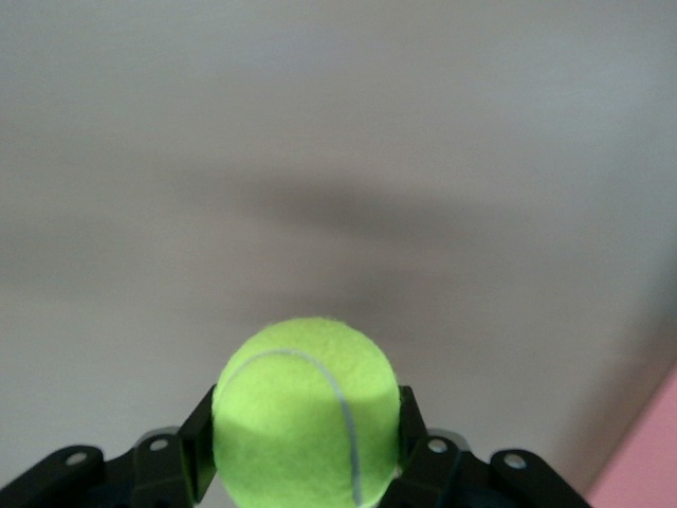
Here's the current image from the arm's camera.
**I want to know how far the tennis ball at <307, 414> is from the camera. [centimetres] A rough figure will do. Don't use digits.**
eleven centimetres

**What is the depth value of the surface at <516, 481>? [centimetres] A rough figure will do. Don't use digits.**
ten centimetres

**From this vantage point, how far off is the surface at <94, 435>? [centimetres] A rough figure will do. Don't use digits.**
thirty-six centimetres

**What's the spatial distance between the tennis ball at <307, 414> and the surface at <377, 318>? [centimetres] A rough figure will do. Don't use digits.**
twenty-five centimetres

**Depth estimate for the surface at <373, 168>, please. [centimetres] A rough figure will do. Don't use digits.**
thirty-one centimetres

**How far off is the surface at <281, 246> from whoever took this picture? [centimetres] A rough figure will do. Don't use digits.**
thirty-two centimetres

